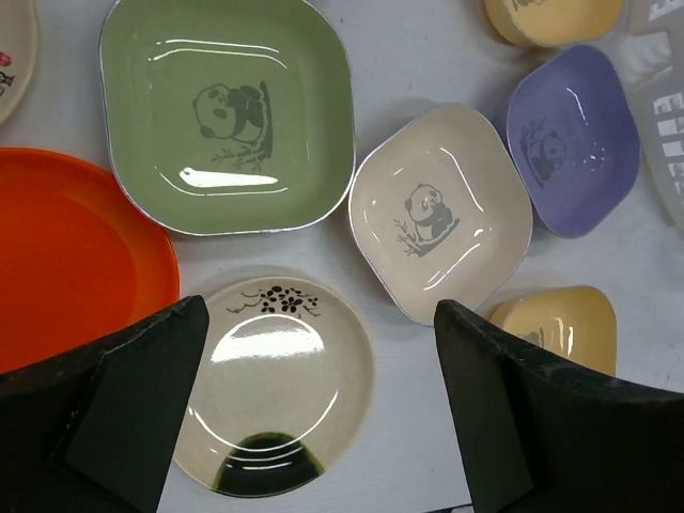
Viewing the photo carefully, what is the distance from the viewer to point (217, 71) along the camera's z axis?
0.27 meters

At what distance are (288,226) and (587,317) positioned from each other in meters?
0.30

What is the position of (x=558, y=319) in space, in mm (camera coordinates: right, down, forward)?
(214, 56, 397)

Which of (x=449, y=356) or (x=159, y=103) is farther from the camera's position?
(x=159, y=103)

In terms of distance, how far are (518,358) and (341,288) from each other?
22.4 centimetres

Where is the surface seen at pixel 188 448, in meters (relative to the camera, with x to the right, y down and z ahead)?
(-0.093, 0.120, 0.267)

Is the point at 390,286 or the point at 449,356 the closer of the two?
the point at 449,356

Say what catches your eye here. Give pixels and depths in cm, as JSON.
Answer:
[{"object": "round cream plate", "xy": [273, 386], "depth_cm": 29.3}]

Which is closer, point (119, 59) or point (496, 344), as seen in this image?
point (496, 344)

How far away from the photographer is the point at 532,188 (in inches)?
14.76

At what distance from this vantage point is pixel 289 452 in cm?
29.7

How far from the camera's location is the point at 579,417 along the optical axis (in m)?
0.06

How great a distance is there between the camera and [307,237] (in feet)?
0.98

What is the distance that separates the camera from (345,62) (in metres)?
0.26

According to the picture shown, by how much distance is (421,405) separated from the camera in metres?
0.35

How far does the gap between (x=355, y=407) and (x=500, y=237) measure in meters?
0.19

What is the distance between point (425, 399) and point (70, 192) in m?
0.29

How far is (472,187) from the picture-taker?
35.1 cm
